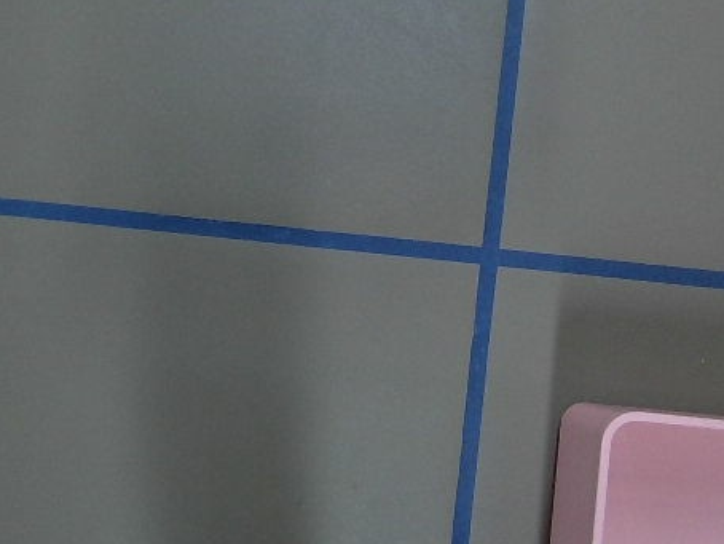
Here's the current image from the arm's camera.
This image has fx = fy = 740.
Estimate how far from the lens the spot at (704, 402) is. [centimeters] 42.1 cm or so.
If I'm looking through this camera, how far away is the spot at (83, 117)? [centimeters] The spot at (83, 117) sits about 43.0 cm away.
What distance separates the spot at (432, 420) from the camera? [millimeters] I'd say 421 mm.
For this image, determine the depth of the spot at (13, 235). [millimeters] I'd say 428 mm.
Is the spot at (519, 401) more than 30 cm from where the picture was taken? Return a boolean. True
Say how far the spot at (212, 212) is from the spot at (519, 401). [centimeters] Just about 20.7 cm.
